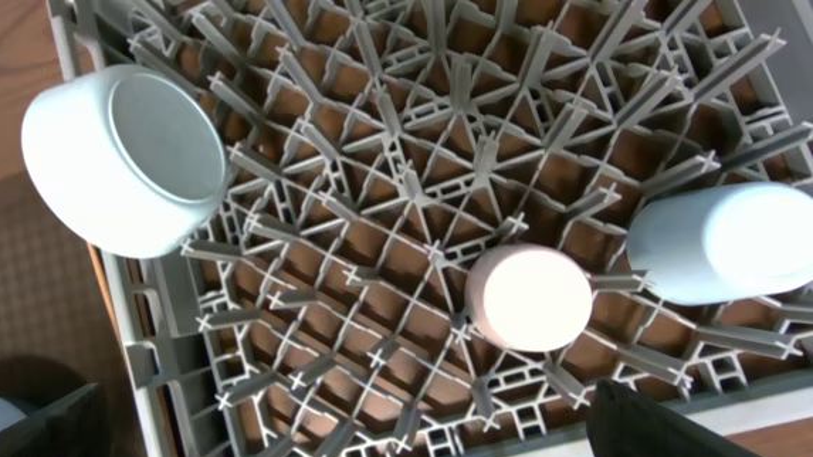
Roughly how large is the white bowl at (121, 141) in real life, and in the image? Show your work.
Physical size ≈ 10.8 cm
Edges: (57, 216), (188, 97)
Size in the image = √((188 − 57)² + (216 − 97)²) = 177 px
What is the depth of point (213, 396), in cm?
38.5
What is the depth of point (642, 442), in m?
0.074
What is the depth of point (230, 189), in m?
0.396
